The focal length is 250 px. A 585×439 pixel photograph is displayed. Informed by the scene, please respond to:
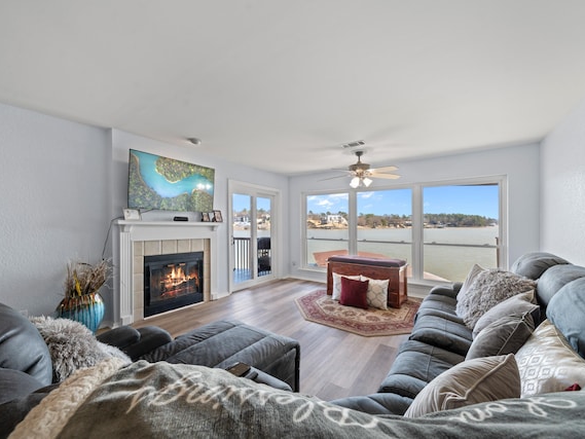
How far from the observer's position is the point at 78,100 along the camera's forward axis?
7.26ft

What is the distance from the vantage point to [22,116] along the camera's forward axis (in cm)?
240

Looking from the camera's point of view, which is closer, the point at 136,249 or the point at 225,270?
the point at 136,249

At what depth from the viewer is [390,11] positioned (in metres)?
1.29

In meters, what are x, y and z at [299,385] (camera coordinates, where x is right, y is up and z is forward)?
(0.05, -1.27, 1.89)

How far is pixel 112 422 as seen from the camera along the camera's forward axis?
12.6 inches

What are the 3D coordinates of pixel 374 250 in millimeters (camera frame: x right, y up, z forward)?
(1605, -603, 4808)

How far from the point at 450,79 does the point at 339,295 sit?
9.92ft

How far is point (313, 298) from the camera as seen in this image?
4.03 m

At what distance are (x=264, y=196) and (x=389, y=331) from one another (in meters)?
3.51

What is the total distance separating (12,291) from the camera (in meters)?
2.36

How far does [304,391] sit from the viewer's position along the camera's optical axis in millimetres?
1864

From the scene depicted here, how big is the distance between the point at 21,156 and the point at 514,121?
508 cm

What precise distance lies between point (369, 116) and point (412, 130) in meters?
0.71

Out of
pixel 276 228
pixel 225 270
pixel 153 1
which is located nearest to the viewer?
pixel 153 1

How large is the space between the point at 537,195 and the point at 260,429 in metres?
4.61

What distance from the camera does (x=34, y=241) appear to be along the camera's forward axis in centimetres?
248

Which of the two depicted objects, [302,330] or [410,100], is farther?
[302,330]

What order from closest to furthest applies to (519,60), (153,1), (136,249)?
1. (153,1)
2. (519,60)
3. (136,249)

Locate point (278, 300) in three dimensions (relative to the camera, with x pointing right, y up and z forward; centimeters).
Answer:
(-24, -132, 400)

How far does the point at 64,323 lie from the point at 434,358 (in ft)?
6.43

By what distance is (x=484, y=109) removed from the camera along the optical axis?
2.38 meters

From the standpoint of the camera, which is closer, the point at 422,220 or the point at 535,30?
the point at 535,30
